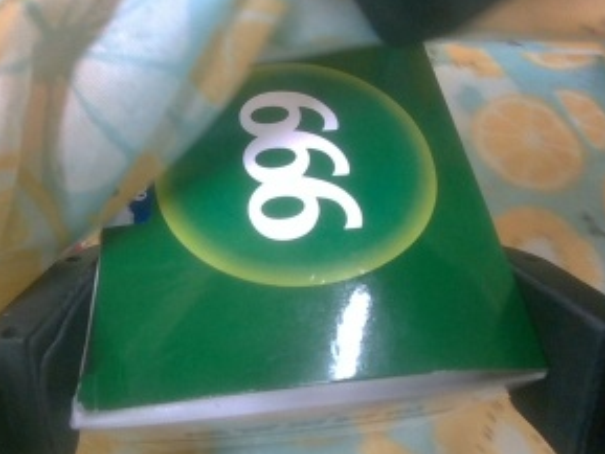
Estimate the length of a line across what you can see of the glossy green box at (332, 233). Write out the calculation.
Actual size ≈ 6.5 cm
Opposite edges: (99, 275), (484, 206)
Size in pixels = √((484 − 99)² + (275 − 206)²) = 391 px
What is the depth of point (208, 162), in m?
0.079
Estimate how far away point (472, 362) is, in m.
0.065
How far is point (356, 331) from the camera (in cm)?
6.5
